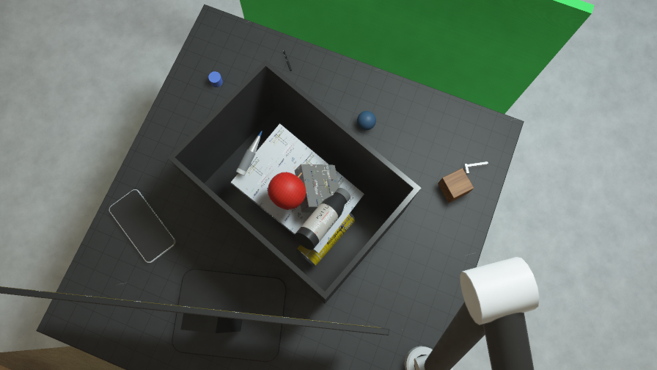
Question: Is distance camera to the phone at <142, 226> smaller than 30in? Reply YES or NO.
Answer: NO.

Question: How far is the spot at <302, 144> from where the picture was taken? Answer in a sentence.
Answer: Relative to the camera, the spot at <302, 144> sits at a depth of 42.8in.

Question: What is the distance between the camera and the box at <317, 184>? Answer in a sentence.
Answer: The range from the camera to the box at <317, 184> is 40.5in.

